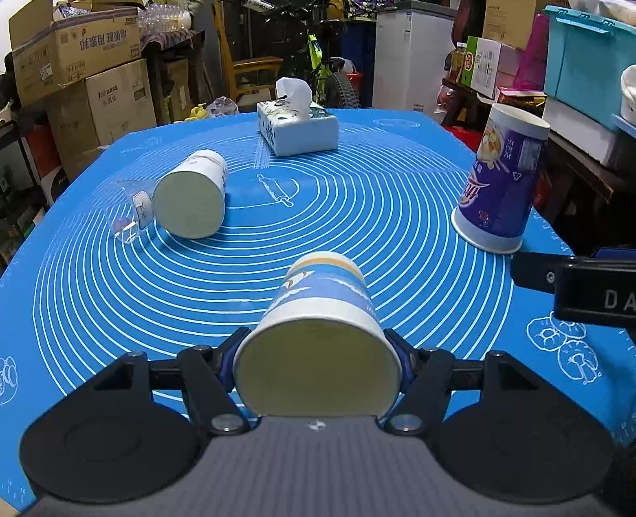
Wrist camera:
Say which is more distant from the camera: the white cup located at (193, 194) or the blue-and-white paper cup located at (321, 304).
Of the white cup located at (193, 194) and the blue-and-white paper cup located at (321, 304), the one farther from the camera is the white cup.

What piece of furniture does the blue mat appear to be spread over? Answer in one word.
Table

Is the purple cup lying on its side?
No, the purple cup is standing upright.

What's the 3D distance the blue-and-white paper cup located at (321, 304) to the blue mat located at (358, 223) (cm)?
The real-world distance between the blue-and-white paper cup located at (321, 304) and the blue mat located at (358, 223) is approximately 18.5 cm.

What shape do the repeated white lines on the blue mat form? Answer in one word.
Circles

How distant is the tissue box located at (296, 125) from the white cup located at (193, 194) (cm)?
The real-world distance between the white cup located at (193, 194) and the tissue box located at (296, 125) is approximately 19.0 cm.

